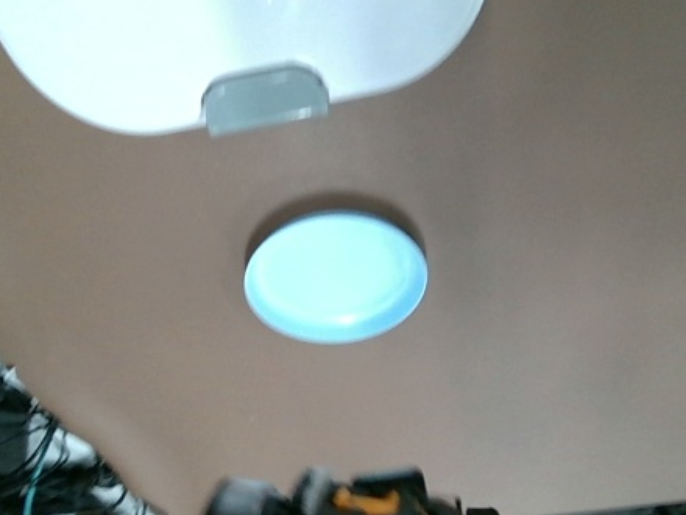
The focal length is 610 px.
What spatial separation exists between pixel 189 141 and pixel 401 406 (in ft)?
1.570

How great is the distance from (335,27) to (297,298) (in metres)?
0.385

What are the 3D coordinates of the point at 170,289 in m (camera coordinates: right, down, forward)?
(-0.182, 0.034, 0.633)

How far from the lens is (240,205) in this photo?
56.1 cm

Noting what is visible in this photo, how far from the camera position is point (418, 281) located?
2.051ft

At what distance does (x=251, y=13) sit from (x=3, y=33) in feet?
0.390

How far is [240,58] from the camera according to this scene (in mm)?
303

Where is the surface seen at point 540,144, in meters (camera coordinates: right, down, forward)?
(0.170, -0.097, 0.532)

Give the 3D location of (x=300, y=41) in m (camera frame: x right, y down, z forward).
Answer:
(-0.021, -0.104, 0.300)

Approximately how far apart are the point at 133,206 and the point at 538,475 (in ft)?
2.590

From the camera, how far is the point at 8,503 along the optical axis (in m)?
0.886

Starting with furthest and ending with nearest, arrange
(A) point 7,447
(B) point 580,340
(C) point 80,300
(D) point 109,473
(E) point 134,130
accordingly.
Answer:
(D) point 109,473
(A) point 7,447
(B) point 580,340
(C) point 80,300
(E) point 134,130

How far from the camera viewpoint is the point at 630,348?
749mm

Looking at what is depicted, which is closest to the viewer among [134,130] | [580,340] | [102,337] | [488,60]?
[134,130]

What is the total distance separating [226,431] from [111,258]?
0.354 meters

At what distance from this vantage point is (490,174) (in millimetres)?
552

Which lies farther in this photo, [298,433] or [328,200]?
[298,433]

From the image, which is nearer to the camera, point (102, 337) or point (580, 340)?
point (102, 337)

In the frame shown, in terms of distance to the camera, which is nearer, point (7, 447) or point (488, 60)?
point (488, 60)

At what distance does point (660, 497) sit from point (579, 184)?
803 mm

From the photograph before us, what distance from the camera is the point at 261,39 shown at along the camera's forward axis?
0.977 ft

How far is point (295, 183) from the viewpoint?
0.547 metres

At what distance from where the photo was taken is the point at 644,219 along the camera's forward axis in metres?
0.598
